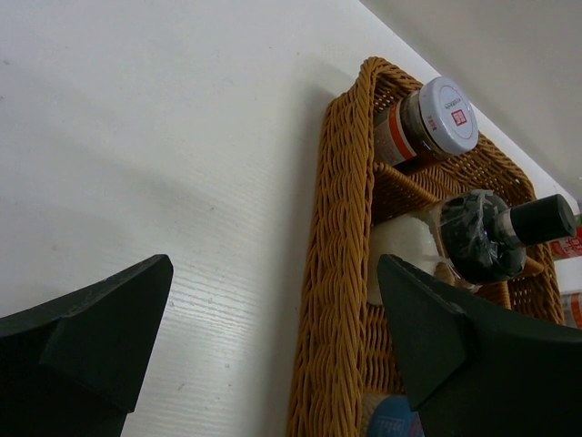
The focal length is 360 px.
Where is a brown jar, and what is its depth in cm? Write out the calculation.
Pixel: (429, 127)
Opposite edges: (408, 94), (435, 163)
Apparent size = √((435 - 408)² + (163 - 94)²) = 74 px
Actual size ≈ 5.8 cm
Distance = focal length × actual size / apparent size = 360 × 5.8 / 74 = 28.2 cm
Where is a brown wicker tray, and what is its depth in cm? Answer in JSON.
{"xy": [344, 360], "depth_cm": 19.5}
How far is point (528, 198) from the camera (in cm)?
41.9
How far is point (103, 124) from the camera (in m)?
0.219
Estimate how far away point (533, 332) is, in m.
0.064
